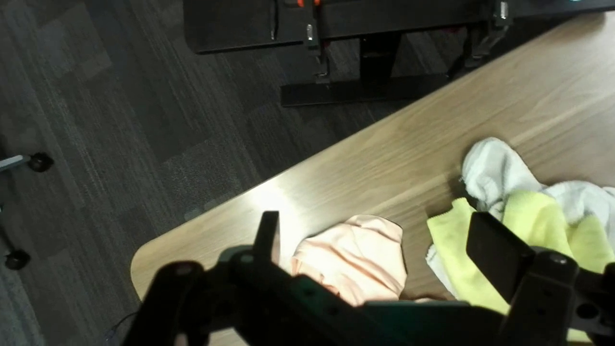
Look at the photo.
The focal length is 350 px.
[request] Is the gap between the camera and the crumpled peach cloth smaller than 97 centimetres? (Y/N)
[reply] Y
[request] Say which is nearer to the lens: the point at (545, 57) or the point at (156, 157). Use a full sentence.
[reply] Of the point at (156, 157) and the point at (545, 57), the one nearer the lens is the point at (545, 57).
